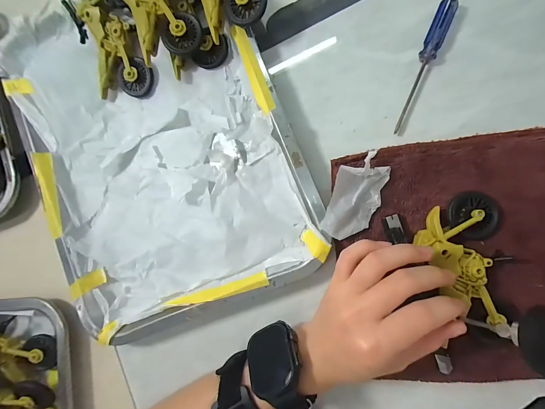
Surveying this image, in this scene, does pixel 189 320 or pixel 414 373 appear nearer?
pixel 414 373

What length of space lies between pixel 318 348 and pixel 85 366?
254mm

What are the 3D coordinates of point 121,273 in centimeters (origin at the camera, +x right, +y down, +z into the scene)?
(-15.4, 7.0, 28.3)

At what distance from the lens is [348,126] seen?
0.819 feet

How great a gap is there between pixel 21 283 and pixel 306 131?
20.74 inches

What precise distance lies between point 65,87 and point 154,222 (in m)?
0.172

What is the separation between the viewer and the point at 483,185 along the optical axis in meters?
0.214

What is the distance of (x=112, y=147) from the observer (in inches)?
11.41

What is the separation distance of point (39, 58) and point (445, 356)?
1.618 feet

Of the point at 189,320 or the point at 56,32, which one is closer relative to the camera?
the point at 189,320

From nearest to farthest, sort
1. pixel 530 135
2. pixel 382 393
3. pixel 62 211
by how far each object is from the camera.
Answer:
pixel 530 135, pixel 382 393, pixel 62 211

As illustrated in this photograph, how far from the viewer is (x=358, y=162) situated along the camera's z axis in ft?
0.755

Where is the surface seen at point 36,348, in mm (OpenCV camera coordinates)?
(-240, 147, 285)

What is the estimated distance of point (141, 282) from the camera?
0.277 meters

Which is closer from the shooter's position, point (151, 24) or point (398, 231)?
point (398, 231)

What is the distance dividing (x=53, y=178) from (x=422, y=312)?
14.34 inches

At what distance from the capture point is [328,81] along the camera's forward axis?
0.254m

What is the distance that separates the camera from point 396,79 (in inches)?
9.59

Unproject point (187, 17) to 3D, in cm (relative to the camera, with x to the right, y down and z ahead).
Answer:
(-7.7, -16.9, 25.1)

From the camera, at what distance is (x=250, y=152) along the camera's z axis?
0.265 m

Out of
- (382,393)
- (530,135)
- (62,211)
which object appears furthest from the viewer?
(62,211)

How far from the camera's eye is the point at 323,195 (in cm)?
23.6

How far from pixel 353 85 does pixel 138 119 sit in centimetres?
22.4
